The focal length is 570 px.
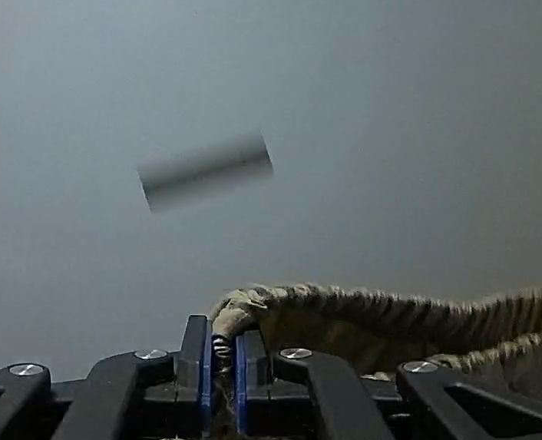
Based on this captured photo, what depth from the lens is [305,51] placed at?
1.735 meters

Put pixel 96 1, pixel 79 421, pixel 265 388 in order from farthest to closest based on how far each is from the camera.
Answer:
pixel 96 1
pixel 265 388
pixel 79 421

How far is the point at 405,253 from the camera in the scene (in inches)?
71.45

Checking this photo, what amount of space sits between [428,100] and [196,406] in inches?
71.55

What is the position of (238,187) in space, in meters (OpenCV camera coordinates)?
(-0.101, -0.100, 1.755)

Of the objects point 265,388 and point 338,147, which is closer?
point 265,388

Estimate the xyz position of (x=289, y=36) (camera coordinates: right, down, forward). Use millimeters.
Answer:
(63, -581, 1727)

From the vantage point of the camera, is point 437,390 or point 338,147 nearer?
point 437,390

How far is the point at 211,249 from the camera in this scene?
69.39 inches

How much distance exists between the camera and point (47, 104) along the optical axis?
1.680 m

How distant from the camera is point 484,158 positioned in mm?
1817

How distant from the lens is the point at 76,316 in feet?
5.739

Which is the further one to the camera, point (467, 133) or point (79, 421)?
point (467, 133)

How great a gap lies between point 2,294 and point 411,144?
1444 millimetres

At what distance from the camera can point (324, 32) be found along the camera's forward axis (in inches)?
68.32

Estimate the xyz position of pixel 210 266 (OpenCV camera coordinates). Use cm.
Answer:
(-18.8, 14.5, 176.6)

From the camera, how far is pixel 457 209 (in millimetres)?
1821

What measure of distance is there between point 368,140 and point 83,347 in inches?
45.17

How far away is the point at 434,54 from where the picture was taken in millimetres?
1773

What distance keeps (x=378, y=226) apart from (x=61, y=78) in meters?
1.126

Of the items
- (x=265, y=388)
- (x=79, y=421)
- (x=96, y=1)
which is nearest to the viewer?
(x=79, y=421)

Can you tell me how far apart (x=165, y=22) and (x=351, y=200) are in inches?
32.18

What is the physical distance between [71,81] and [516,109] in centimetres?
150.5
